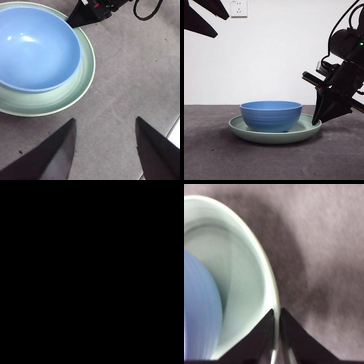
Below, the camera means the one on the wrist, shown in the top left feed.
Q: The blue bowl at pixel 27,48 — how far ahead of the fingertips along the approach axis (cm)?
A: 20.2
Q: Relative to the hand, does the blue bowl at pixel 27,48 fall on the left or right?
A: left
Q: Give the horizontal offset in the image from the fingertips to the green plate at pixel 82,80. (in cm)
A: 3.9 to the left
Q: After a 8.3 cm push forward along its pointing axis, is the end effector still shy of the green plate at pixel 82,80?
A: Yes
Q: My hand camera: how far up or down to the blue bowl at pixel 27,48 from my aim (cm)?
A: 0.4 up
